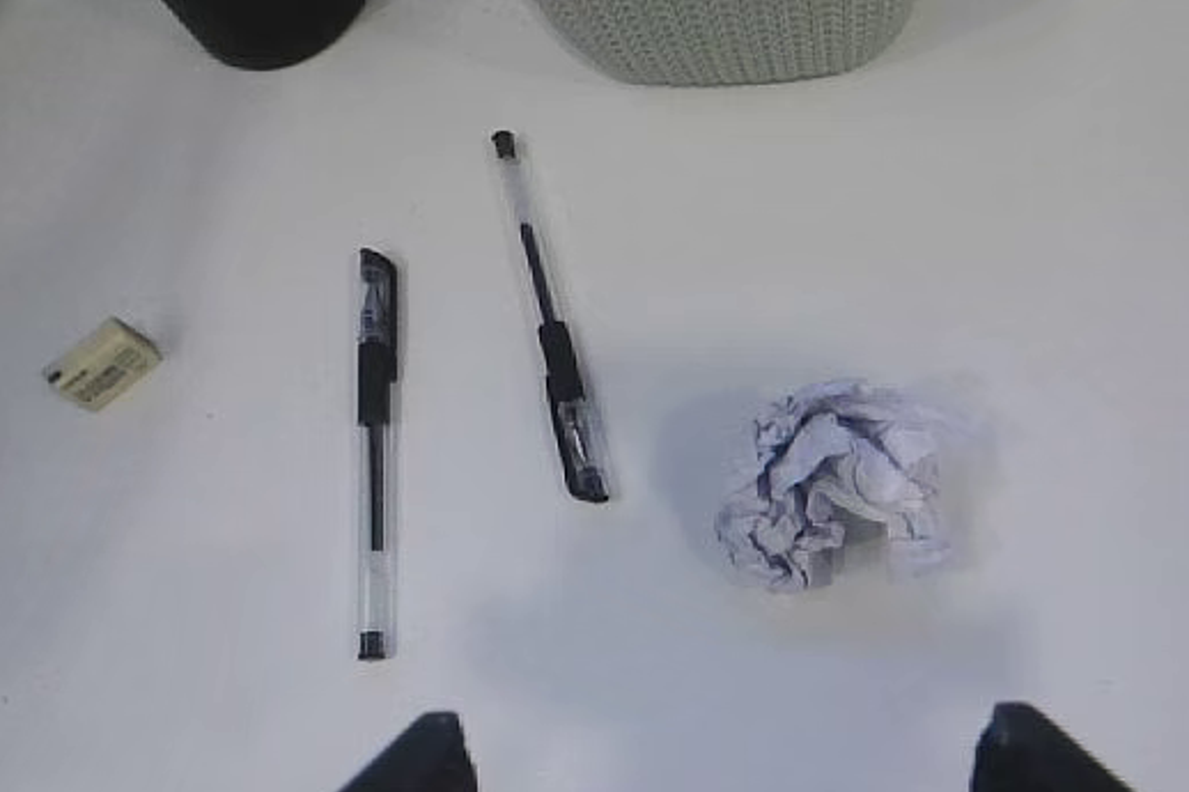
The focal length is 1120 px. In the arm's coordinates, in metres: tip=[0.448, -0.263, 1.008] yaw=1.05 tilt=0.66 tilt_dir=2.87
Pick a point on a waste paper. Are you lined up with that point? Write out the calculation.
Waste paper: pixel (834, 485)
Going straight down, the gripper lands at: (839, 739)
Offset right in the image ≈ 0.003 m
Offset up in the image ≈ 0.071 m
Image right, in the arm's axes = (cos(yaw), sin(yaw)) = (cos(1.05), sin(1.05)) = (0.498, 0.867)
Image up, in the arm's axes = (-sin(yaw), cos(yaw)) = (-0.867, 0.498)
Move = offset right · image right + offset up · image up = 0.003 · (0.498, 0.867) + 0.071 · (-0.867, 0.498) = (-0.060, 0.038) m
Goal = tip + move = (0.448, -0.263) + (-0.060, 0.038) = (0.388, -0.225) m
Length of the move = √((-0.060)² + 0.038²) = 0.071 m
Lined up (within 0.02 m)? 0.071 ≥ 0.02, so no
